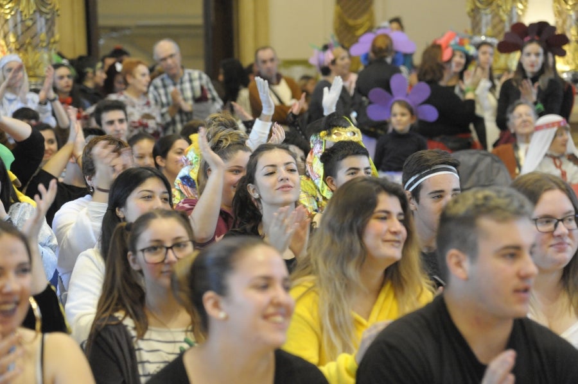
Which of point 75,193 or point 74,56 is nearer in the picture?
point 75,193

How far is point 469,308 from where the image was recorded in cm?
395

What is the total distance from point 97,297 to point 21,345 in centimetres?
178

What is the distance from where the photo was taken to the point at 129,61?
13197 millimetres

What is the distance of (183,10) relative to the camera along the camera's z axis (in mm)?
22012

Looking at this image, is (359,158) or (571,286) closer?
(571,286)

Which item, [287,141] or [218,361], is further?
[287,141]

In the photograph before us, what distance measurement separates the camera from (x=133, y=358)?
4.89 meters

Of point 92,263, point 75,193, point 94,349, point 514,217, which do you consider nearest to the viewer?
point 514,217

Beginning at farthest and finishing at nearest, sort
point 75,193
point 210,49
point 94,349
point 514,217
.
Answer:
point 210,49, point 75,193, point 94,349, point 514,217

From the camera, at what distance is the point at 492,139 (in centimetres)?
1348

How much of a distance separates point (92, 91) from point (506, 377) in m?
10.9

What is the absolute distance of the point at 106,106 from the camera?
10.4 m

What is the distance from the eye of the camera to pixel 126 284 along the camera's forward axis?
204 inches

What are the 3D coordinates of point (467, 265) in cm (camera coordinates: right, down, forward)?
(41, 17, 393)

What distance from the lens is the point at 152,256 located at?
5.09 meters

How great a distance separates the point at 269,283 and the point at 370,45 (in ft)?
32.1

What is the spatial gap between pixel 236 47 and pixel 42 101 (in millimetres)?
9546

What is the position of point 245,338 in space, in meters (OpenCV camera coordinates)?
(-0.10, 0.33, 3.88)

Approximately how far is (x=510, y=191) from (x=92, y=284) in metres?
2.12

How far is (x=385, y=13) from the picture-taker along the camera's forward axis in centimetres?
2131

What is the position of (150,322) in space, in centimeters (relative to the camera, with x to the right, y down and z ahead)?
(-41, 39, 508)

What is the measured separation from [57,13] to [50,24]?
0.20m
